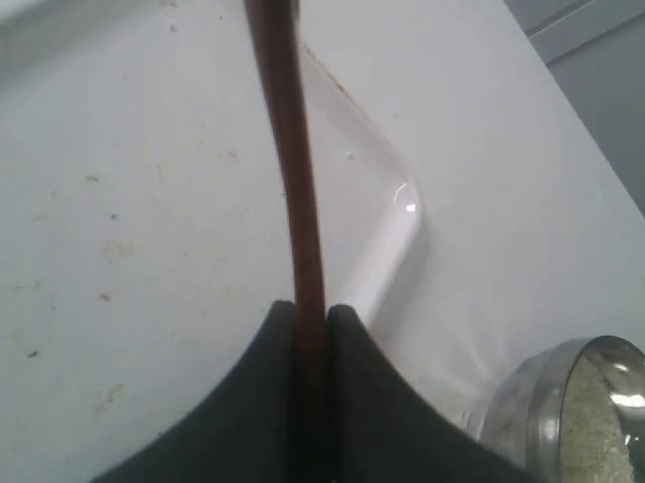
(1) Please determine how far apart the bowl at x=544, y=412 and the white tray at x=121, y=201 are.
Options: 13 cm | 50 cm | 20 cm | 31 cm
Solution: 20 cm
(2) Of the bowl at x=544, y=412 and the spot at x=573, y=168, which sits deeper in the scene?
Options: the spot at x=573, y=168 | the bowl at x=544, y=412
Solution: the spot at x=573, y=168
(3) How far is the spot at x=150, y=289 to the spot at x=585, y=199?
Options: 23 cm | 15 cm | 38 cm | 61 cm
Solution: 38 cm
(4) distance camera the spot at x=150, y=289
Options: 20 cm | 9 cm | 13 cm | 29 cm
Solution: 20 cm
